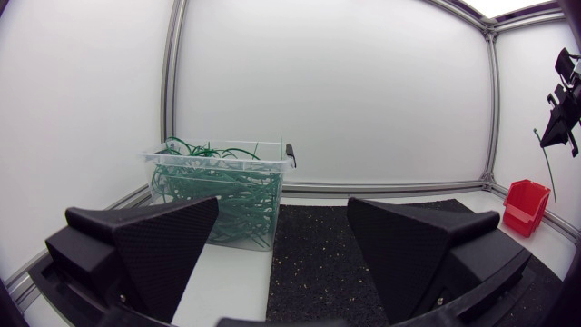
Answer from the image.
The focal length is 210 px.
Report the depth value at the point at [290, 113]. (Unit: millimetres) 614 mm.
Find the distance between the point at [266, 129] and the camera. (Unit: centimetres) 62.4 cm.
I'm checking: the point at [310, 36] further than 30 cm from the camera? Yes.
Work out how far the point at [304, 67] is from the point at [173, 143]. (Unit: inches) 16.7 in.
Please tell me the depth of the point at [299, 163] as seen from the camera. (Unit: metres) 0.639 m.
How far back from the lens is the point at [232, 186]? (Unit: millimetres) 310 mm.
